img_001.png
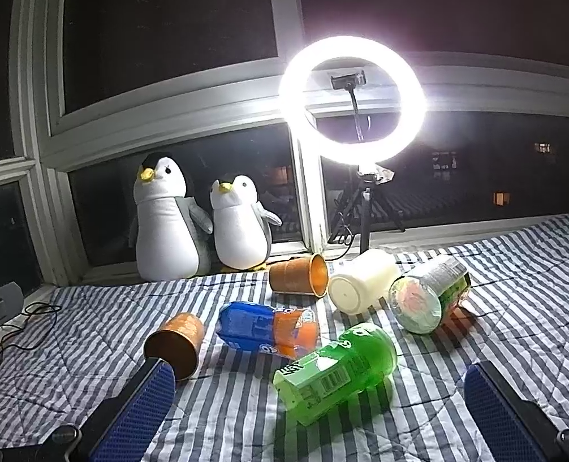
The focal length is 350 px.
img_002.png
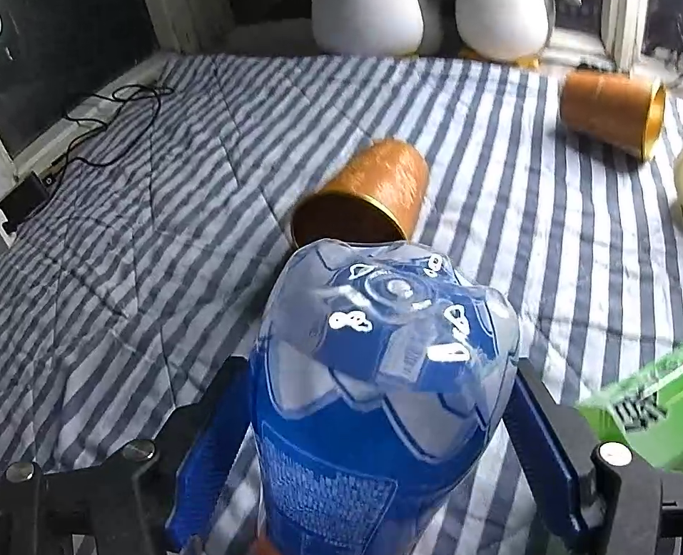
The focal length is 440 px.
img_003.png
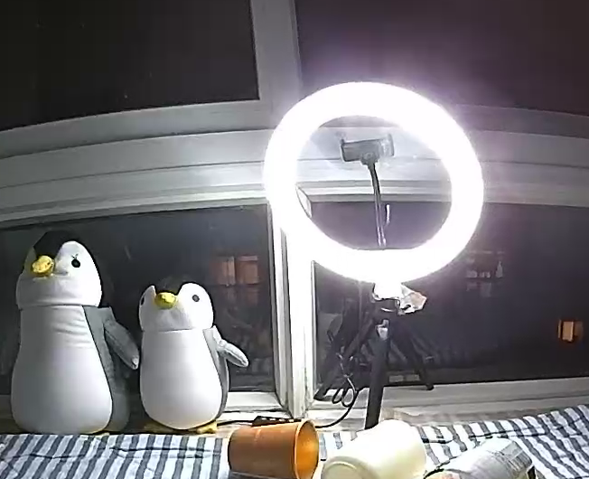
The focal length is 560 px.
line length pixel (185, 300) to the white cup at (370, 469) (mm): 364
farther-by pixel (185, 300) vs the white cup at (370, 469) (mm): 258
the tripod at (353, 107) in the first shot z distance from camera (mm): 649
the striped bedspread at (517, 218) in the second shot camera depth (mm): 293
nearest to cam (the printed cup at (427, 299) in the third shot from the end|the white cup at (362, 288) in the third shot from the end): printed cup
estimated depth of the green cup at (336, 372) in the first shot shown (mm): 310
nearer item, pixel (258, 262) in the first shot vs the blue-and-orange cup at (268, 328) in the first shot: blue-and-orange cup at (268, 328) in the first shot
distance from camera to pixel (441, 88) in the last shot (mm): 833
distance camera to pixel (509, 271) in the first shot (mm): 542
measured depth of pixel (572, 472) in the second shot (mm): 68
